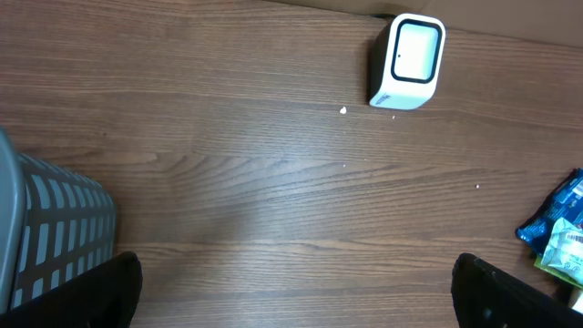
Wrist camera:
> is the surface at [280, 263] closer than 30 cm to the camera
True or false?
False.
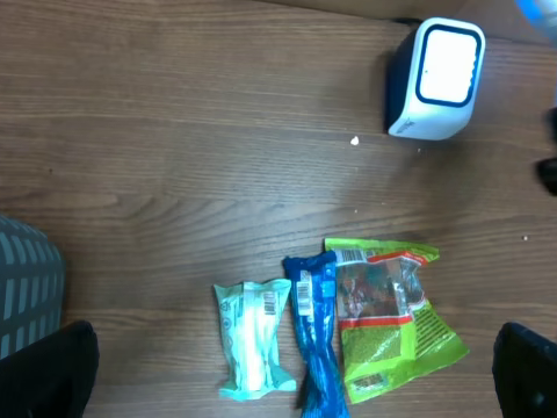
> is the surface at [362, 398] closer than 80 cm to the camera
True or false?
True.
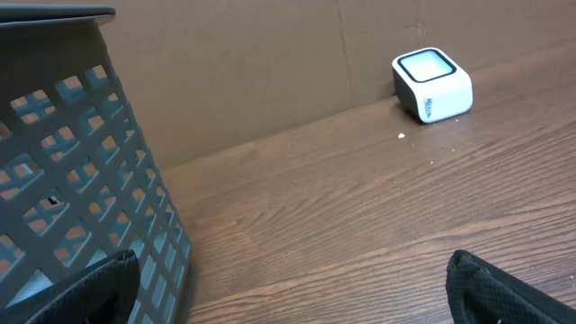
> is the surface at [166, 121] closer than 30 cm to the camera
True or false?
False.
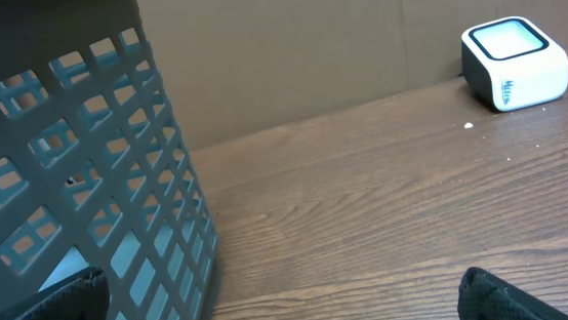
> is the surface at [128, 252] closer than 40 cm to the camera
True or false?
True.
